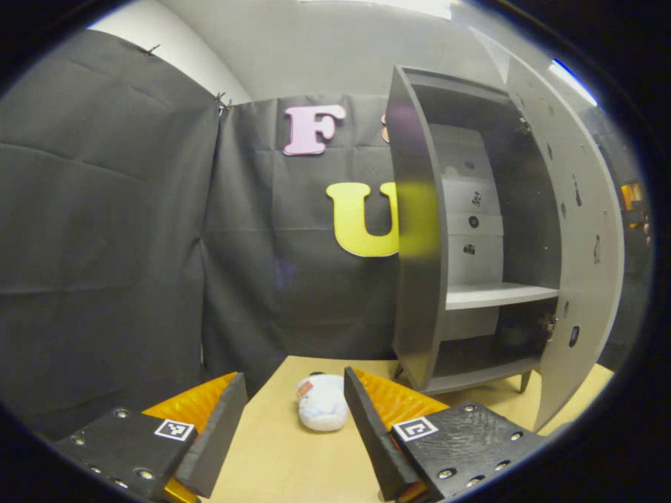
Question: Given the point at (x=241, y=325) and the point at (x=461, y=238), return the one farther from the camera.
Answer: the point at (x=241, y=325)

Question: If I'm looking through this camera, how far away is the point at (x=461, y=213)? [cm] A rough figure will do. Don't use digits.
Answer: sixty-five centimetres

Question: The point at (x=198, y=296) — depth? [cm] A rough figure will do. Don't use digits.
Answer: eighty-nine centimetres

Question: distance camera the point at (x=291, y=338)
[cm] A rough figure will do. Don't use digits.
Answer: eighty-seven centimetres

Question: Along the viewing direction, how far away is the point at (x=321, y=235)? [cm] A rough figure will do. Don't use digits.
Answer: eighty-seven centimetres

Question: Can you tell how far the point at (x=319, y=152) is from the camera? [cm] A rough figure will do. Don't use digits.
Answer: eighty-seven centimetres

